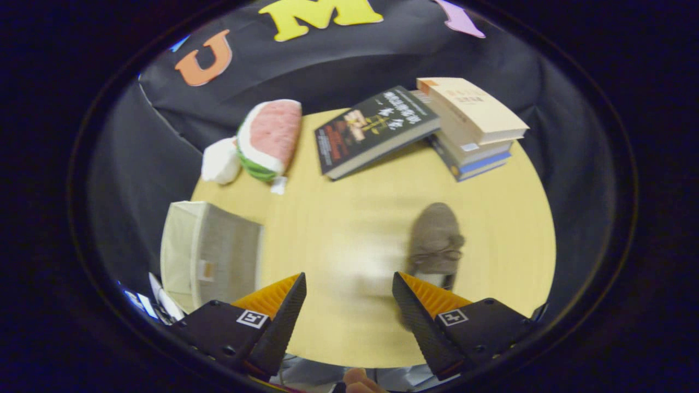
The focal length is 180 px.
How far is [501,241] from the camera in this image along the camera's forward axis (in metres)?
0.240

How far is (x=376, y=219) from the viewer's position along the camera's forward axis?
0.324m

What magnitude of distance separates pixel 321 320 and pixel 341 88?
2.503 ft

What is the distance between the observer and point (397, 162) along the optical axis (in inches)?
14.77

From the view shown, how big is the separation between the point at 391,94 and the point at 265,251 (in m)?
0.502

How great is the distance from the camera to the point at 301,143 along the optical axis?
469 millimetres

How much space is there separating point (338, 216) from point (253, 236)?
20.2 centimetres

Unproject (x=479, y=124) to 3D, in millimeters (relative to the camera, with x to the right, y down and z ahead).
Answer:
(224, -153, 225)

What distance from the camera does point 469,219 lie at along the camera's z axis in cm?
28.2

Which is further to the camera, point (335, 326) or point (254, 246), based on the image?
point (254, 246)

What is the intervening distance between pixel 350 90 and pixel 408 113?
0.363 m

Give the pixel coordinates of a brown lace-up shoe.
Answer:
[435, 240]

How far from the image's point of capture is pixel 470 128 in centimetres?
25.1

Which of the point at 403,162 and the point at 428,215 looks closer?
the point at 428,215

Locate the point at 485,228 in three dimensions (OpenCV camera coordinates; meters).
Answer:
(0.252, 0.064, 0.265)

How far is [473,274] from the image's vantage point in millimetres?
228

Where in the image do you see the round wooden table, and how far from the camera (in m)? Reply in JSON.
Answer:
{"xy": [350, 218], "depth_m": 0.336}

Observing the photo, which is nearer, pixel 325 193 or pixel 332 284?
pixel 332 284

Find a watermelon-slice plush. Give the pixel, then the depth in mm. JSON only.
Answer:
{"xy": [268, 139], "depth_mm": 352}

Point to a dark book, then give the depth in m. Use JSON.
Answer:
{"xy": [374, 131], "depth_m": 0.324}

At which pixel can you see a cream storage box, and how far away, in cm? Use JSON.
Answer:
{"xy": [209, 253], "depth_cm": 20.7}

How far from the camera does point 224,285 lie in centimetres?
21.6
